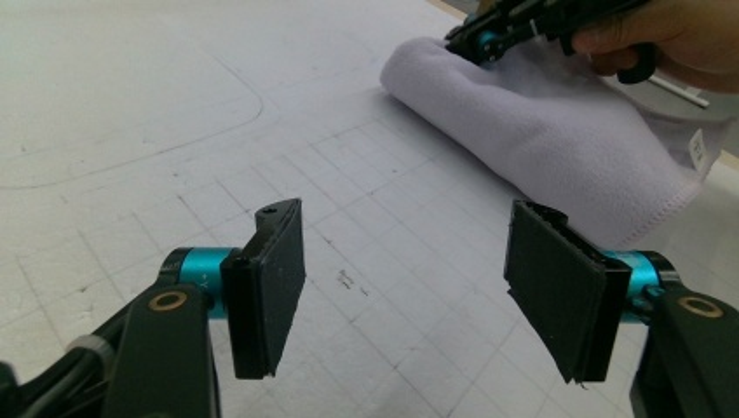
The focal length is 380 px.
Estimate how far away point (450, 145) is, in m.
0.259
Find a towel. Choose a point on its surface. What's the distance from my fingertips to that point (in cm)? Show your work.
Where the fingertips would meet: at (402, 234), depth: about 11.4 cm
Towel: at (593, 154), depth: about 19.7 cm
Ahead = object depth - fingertip depth = 19.7 - 11.4 = 8.3 cm
Right of the fingertips: about 10.8 cm
Down from the fingertips: about -3.6 cm
Total distance = sqrt(ahead^2 + right^2 + down^2) = sqrt(8.3^2 + 10.8^2 + (-3.6)^2) = 14.1 cm
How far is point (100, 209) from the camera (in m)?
0.157
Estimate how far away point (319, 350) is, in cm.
13.9
